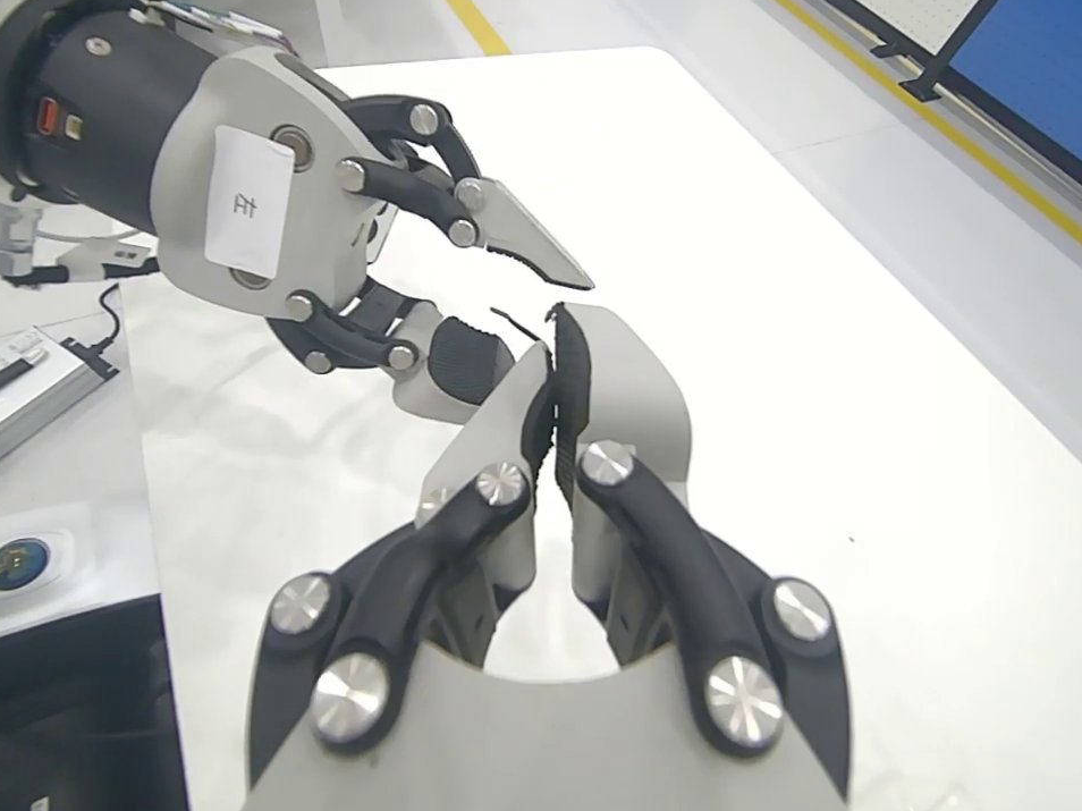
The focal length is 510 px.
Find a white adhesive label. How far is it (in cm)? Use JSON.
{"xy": [251, 183], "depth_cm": 13.8}
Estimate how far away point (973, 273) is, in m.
1.46
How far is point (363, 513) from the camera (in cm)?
27.8
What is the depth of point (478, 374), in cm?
17.7
